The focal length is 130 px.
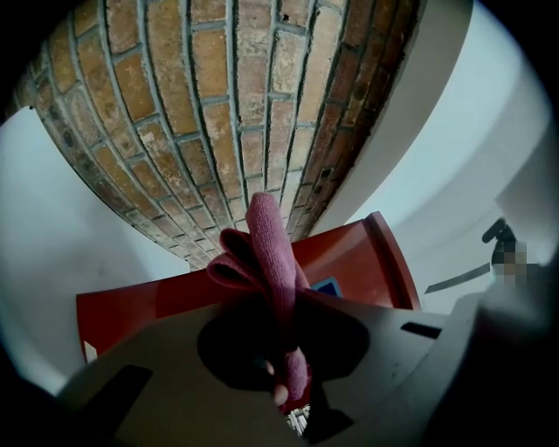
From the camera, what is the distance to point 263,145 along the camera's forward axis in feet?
0.828

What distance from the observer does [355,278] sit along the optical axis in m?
0.134

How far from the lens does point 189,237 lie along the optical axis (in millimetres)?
428

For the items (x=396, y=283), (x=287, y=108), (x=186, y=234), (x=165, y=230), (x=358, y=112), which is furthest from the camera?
(x=186, y=234)

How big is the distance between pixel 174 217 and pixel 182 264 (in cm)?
33.1

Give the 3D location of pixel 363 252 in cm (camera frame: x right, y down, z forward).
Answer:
(10.8, 3.6, 15.1)

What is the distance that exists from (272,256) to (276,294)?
0.027 meters

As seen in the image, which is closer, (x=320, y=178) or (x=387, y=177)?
(x=387, y=177)

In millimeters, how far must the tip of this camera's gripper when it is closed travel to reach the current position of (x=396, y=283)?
151

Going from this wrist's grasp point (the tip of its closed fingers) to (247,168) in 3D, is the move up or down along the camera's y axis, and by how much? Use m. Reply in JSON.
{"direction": "up", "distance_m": 0.184}

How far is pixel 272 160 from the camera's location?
0.960 ft

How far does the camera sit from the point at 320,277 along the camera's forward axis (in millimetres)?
131

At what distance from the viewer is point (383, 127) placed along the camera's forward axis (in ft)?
0.711

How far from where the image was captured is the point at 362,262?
0.145 meters

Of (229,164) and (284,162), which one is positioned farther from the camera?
(284,162)

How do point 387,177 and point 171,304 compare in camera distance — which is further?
point 387,177

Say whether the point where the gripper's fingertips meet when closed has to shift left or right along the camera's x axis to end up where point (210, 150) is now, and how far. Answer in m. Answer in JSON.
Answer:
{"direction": "left", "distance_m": 0.143}

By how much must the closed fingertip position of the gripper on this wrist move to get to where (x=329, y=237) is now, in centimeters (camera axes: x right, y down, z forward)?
(5.4, -3.7, 4.7)

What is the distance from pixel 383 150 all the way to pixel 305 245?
1.005 ft

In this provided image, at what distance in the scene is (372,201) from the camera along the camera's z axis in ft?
1.125

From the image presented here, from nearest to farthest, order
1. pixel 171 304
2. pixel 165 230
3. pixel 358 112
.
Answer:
1. pixel 171 304
2. pixel 358 112
3. pixel 165 230

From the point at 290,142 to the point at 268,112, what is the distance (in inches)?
3.37

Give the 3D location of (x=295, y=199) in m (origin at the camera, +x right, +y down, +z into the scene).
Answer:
(0.056, -0.090, 0.462)

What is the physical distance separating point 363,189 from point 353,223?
0.745 feet

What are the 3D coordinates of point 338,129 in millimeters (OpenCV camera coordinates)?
(142, -231, 264)

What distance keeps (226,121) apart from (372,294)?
336 mm

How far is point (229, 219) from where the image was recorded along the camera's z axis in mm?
426
